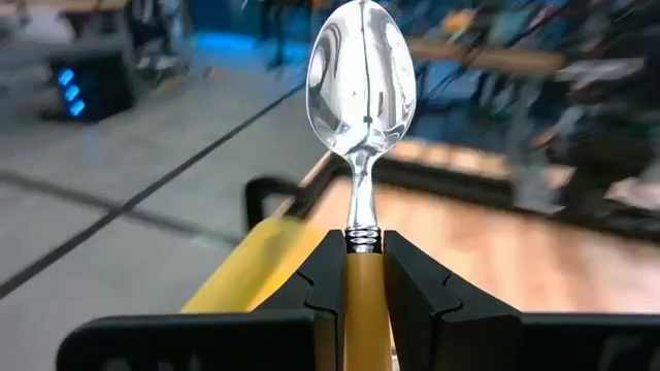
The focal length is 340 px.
<question>From the spoon at (361, 114), how far is pixel (560, 227)?
A) 44.4 centimetres
B) 22.0 centimetres</question>
<answer>A</answer>
<question>Find the distance between pixel (575, 199) and pixel (123, 112).
A) 1364.2 centimetres
B) 309.7 centimetres
C) 650.0 centimetres
D) 147.6 centimetres</question>
<answer>B</answer>
<question>Would you say pixel (575, 199) lies more than 18 centimetres from where the camera is?
A) Yes
B) No</question>
<answer>A</answer>
<question>How far is it from pixel (222, 309) over to pixel (166, 347)?
A) 16.7 centimetres
B) 9.9 centimetres
C) 5.9 centimetres
D) 28.1 centimetres</question>
<answer>D</answer>
<question>Who's closer to the camera, the spoon at (361, 114) or pixel (166, 347)?
A) the spoon at (361, 114)
B) pixel (166, 347)</question>
<answer>B</answer>
<question>How far back from the lens is pixel (222, 309)?
A) 29.1 centimetres
B) 16.1 centimetres</question>
<answer>A</answer>
